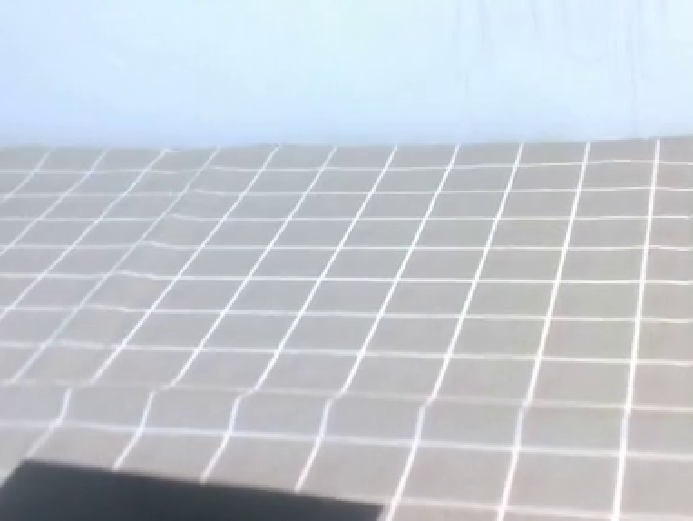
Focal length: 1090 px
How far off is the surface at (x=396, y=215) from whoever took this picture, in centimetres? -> roughly 72.4 cm
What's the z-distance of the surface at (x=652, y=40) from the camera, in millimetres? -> roughly 732 mm
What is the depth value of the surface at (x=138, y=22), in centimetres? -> roughly 83.2 cm
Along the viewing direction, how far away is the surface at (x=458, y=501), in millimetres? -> roughly 469 mm
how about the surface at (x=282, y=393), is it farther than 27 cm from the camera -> yes
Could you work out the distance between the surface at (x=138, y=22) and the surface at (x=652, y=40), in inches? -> roughly 14.8 in
